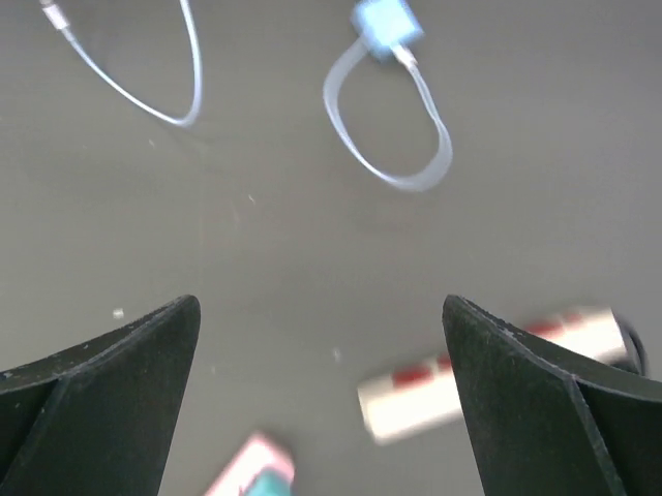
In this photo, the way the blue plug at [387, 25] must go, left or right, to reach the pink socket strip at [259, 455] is left.
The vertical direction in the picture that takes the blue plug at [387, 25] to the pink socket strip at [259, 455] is down.
